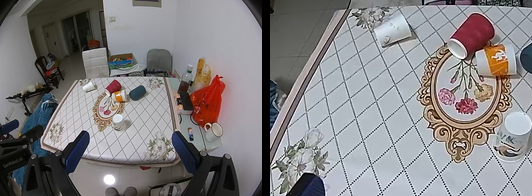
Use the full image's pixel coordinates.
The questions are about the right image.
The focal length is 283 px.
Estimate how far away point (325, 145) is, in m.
0.581
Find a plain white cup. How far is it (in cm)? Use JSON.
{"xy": [392, 29], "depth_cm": 74.6}
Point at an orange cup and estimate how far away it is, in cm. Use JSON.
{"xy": [495, 61], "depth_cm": 63.2}
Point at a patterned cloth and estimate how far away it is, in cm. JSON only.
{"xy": [387, 148], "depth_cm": 57.2}
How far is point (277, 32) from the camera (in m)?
2.099
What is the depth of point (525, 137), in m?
0.487
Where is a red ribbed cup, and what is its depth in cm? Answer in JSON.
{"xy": [471, 35], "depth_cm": 69.4}
